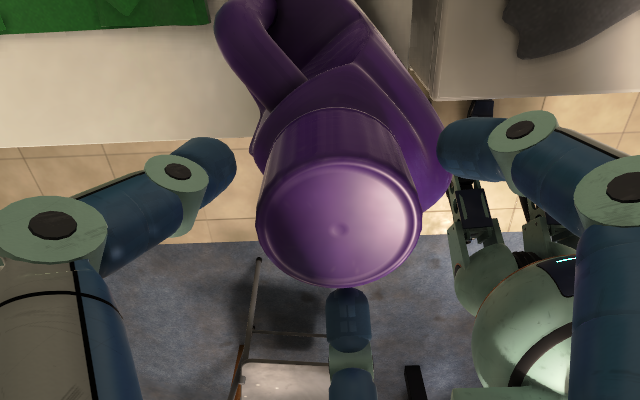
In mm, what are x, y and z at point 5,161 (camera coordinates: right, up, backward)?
(-1150, 141, -1399)

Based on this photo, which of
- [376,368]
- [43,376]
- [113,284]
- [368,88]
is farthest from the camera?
[376,368]

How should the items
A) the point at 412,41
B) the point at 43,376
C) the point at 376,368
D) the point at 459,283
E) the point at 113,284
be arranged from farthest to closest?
1. the point at 376,368
2. the point at 113,284
3. the point at 459,283
4. the point at 412,41
5. the point at 43,376

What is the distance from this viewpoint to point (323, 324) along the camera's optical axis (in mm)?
1884

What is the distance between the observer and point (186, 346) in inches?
78.02

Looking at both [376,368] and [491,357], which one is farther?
[376,368]

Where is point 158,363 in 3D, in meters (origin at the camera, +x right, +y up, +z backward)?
(-0.870, -0.881, -2.062)

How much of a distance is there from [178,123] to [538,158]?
389mm

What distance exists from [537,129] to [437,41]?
326 mm

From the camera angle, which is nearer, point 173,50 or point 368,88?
point 368,88

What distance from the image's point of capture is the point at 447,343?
77.18 inches

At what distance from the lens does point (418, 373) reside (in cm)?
201.7

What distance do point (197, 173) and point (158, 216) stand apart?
0.02 m

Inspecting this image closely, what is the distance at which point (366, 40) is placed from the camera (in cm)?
18.1

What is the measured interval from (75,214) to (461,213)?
85.9 cm

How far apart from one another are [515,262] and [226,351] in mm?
1664

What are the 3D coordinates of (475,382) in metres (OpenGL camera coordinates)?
(0.872, -1.024, -2.146)

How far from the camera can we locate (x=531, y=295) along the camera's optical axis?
59.6 cm

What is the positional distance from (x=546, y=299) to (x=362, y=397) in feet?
1.84

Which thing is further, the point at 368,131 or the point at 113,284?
the point at 113,284

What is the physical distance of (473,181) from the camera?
0.90 metres

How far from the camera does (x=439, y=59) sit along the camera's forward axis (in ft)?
1.26

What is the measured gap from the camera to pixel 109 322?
0.06 m
